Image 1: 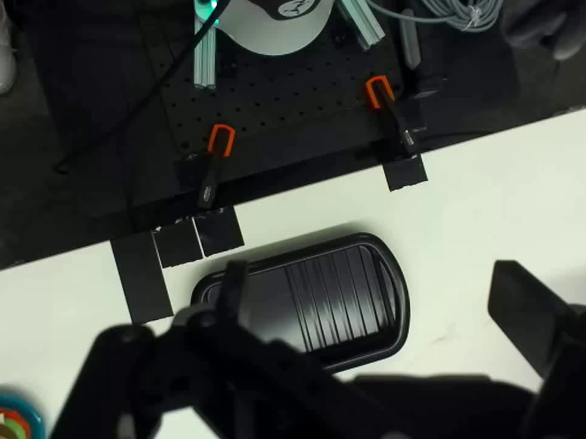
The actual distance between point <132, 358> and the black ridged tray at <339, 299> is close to 18.3 inches.
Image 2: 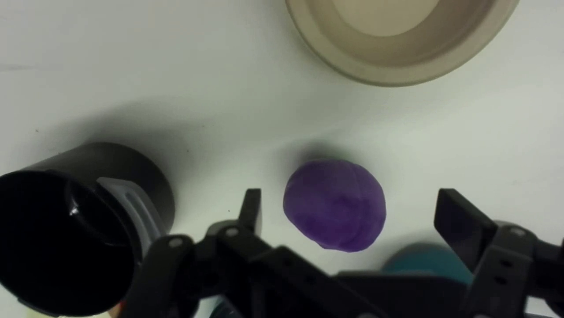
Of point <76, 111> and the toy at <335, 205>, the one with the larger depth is point <76, 111>.
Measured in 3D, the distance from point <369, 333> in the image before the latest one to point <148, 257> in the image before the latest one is 11.4 inches.
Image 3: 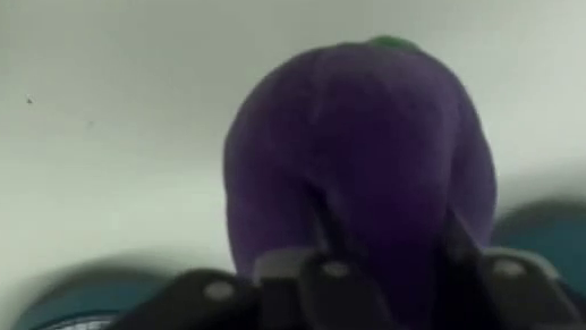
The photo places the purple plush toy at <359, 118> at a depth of 6.0 inches.
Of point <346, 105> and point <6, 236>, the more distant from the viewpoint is point <6, 236>.
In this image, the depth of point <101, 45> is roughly 10.2 inches.
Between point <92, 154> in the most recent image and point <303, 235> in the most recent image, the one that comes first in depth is point <303, 235> in the most recent image.
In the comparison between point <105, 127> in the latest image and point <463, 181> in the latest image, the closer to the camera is point <463, 181> in the latest image.
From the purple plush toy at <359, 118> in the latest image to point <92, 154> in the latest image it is 5.7 inches.
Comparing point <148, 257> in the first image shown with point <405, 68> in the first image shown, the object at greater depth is point <405, 68> in the first image shown.
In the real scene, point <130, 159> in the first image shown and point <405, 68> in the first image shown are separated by 15.6 inches, point to point.
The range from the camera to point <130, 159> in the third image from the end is 23.2 inches.
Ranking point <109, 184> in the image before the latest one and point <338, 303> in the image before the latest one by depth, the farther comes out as point <109, 184> in the image before the latest one.
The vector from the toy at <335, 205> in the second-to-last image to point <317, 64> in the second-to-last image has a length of 4.4 inches.
